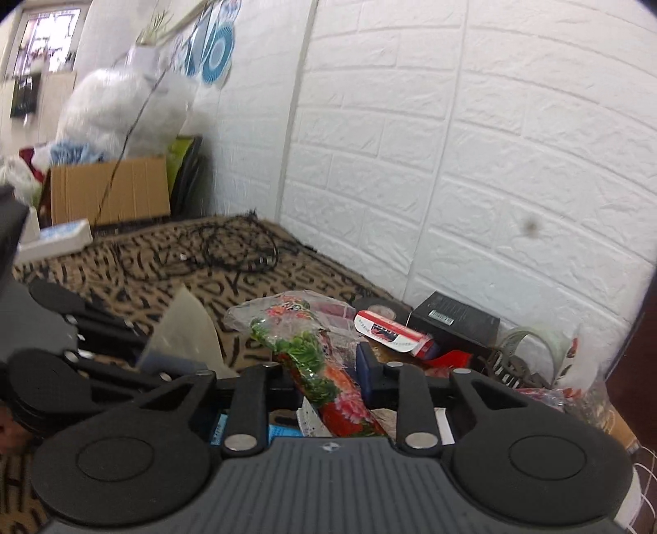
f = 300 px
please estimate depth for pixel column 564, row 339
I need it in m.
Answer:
Pixel column 564, row 339 sits 0.214 metres from the camera.
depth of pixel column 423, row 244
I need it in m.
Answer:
The camera is separated from pixel column 423, row 244 by 0.381 metres.
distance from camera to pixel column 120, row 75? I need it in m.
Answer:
From the look of it, pixel column 120, row 75 is 0.472 metres from the camera.
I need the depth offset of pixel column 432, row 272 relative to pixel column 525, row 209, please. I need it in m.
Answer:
The additional distance from the camera to pixel column 432, row 272, beyond pixel column 525, row 209, is 0.100 metres.
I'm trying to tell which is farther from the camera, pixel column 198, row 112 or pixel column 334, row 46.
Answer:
For pixel column 198, row 112 versus pixel column 334, row 46, the deeper object is pixel column 198, row 112.
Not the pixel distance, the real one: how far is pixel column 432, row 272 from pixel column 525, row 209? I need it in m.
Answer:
The direct distance between pixel column 432, row 272 and pixel column 525, row 209 works out to 0.146 metres.
